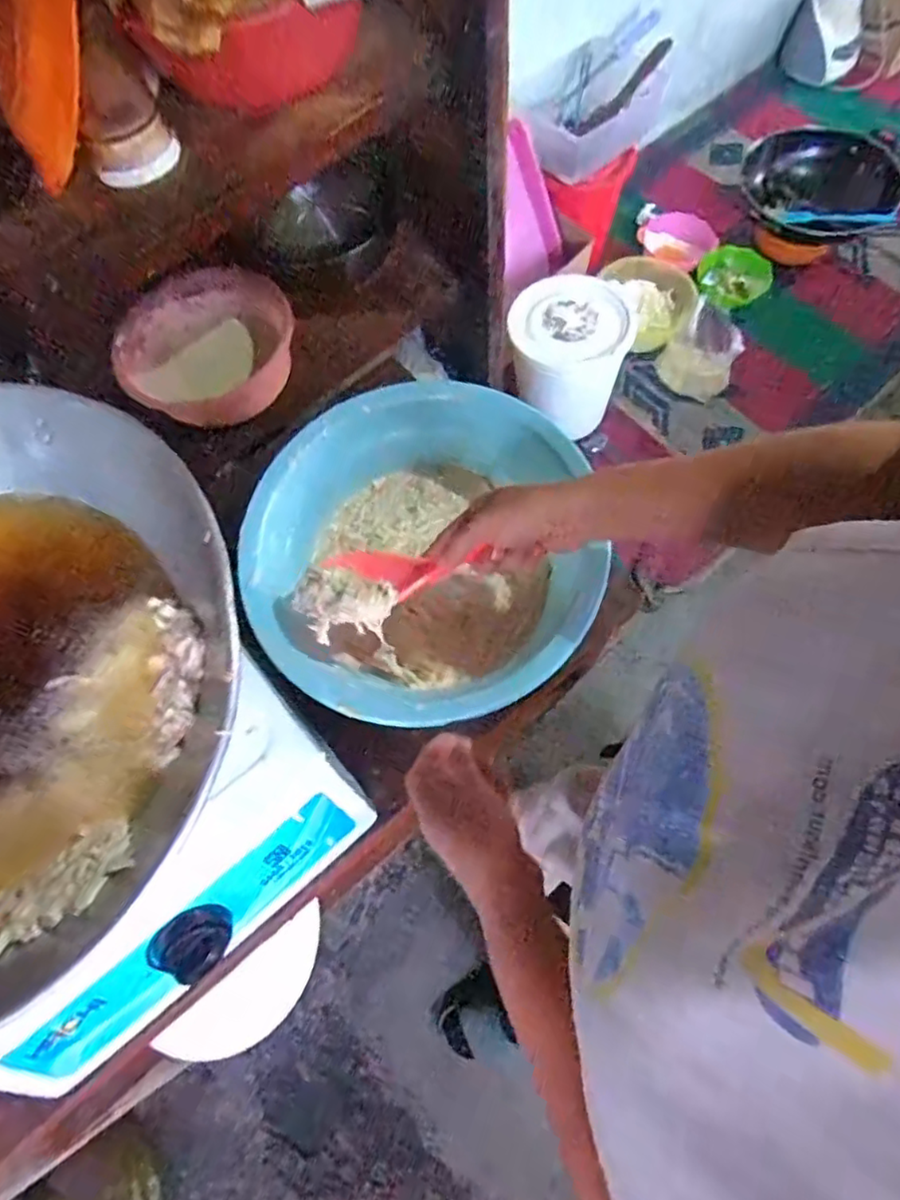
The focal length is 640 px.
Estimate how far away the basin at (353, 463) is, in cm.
53.4
